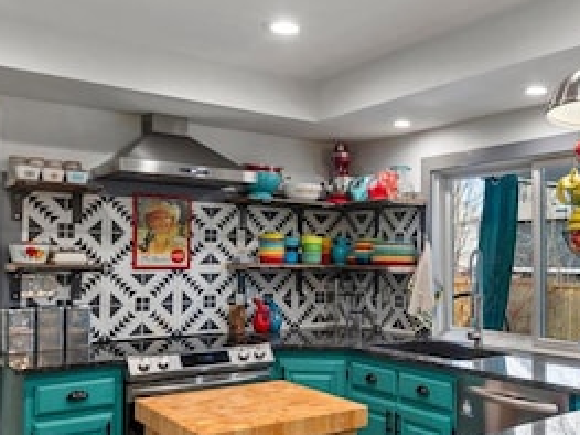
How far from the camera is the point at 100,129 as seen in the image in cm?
396

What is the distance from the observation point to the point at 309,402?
2.32 m

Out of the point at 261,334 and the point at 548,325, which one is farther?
the point at 261,334

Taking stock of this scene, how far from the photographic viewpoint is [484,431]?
2.79m

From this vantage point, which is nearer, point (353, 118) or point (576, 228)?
point (576, 228)

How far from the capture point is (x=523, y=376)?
8.82 feet

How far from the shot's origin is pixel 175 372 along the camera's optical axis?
3381mm

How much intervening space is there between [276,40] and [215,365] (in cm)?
165

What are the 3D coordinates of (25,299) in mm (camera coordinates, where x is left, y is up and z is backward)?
(1324, -437, -3668)

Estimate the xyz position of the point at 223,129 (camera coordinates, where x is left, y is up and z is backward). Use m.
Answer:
(0.38, 0.53, -4.34)

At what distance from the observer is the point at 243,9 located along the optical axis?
2.96 m

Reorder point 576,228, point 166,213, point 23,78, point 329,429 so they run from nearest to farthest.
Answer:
1. point 329,429
2. point 576,228
3. point 23,78
4. point 166,213

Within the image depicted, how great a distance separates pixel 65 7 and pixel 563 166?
2478mm

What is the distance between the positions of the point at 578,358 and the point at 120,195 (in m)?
2.64

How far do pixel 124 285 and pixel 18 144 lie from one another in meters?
0.91

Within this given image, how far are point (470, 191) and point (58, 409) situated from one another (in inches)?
100

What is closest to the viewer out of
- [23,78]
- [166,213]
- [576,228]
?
[576,228]

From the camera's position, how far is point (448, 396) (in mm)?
3008

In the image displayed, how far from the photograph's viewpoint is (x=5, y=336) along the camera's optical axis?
3517 millimetres

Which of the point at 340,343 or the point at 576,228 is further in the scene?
the point at 340,343

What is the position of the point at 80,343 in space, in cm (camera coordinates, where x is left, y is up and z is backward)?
(102, -65, -352)

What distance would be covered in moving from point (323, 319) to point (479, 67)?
2.36m

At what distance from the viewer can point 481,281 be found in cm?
382
